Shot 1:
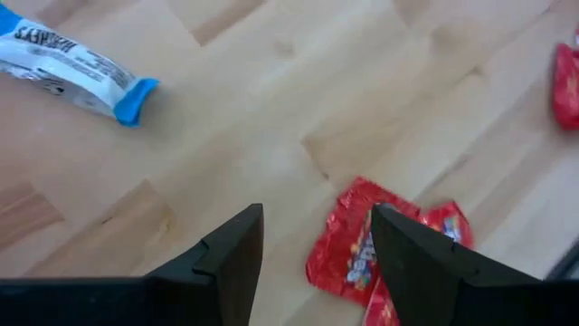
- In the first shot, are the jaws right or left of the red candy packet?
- Left
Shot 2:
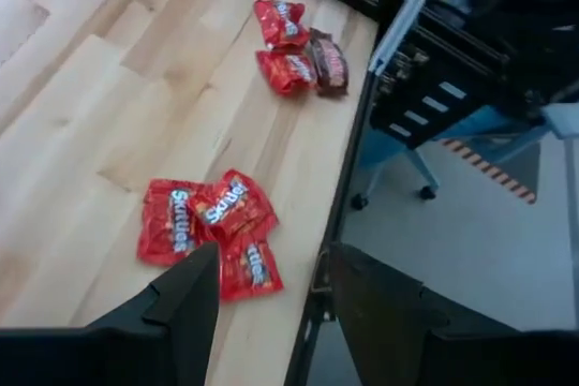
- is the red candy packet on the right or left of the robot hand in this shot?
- Left
